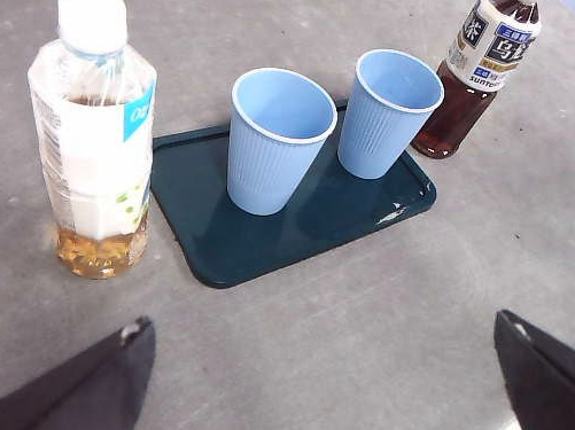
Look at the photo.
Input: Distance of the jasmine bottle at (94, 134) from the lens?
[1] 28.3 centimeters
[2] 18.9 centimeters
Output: 1
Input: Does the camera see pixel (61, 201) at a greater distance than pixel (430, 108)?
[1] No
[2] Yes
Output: 1
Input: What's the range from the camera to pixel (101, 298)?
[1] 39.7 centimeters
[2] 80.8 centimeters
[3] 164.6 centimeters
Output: 1
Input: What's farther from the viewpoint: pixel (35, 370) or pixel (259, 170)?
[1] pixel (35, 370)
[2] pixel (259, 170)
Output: 2
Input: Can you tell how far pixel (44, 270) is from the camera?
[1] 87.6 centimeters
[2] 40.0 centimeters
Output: 2
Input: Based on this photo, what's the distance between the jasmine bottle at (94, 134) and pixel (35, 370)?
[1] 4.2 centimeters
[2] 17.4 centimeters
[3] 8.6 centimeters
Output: 2
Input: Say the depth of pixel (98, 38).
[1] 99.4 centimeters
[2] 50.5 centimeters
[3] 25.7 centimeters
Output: 3
